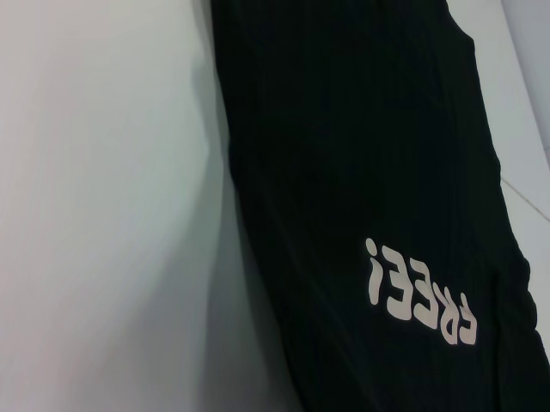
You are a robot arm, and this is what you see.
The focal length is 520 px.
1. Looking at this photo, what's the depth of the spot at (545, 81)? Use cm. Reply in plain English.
The spot at (545, 81) has a depth from the camera of 101.5 centimeters.
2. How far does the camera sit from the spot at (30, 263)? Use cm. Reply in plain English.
The spot at (30, 263) has a depth from the camera of 18.4 centimeters.
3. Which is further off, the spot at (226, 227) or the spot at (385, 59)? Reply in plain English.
Given the spot at (226, 227) and the spot at (385, 59), the farther one from the lens is the spot at (385, 59).
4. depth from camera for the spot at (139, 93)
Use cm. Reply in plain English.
From the lens, the spot at (139, 93) is about 24.9 centimeters away.
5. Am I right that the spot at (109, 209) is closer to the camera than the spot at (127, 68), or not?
Yes.
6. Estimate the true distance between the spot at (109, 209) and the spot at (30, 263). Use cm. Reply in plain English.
The Euclidean distance from the spot at (109, 209) to the spot at (30, 263) measures 4.1 centimeters.
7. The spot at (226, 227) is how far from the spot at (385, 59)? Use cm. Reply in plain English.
The distance from the spot at (385, 59) to the spot at (226, 227) is 30.6 centimeters.
